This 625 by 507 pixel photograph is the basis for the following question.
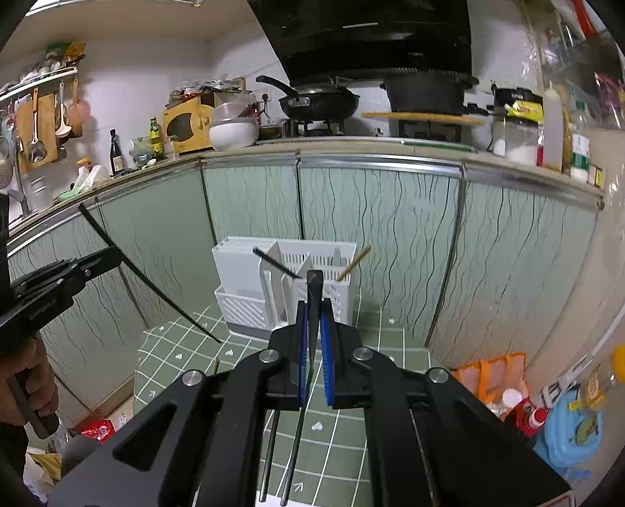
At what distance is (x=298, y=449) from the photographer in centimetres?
26.1

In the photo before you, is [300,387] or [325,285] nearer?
[300,387]

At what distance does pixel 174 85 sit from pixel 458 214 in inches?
63.80

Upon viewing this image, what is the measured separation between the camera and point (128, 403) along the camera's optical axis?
65.8 centimetres

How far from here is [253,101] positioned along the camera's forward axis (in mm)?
1180

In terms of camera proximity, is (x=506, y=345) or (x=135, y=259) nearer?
(x=506, y=345)

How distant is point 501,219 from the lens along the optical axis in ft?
1.49

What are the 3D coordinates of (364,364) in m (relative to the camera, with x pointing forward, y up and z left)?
(0.076, -0.038, -0.017)

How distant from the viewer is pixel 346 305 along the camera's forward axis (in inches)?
13.84

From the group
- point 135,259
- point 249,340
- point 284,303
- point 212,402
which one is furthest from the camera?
point 135,259

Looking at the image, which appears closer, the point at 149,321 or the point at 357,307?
the point at 357,307

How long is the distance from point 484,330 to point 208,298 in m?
1.11

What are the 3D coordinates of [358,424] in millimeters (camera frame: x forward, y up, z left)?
(290, -251, -68)

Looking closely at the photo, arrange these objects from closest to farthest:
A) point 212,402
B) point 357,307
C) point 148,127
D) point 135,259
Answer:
point 212,402 → point 357,307 → point 135,259 → point 148,127

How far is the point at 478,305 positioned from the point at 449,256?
0.18 metres

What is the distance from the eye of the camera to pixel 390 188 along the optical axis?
581 mm

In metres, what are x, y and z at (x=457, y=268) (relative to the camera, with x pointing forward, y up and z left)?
(0.563, -0.041, -0.380)

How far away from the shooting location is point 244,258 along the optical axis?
0.39 m

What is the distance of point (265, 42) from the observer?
1.03 meters

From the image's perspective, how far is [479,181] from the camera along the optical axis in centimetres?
44.8

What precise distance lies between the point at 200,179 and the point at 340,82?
0.66 meters

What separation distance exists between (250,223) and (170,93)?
3.569ft

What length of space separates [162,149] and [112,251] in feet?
4.22
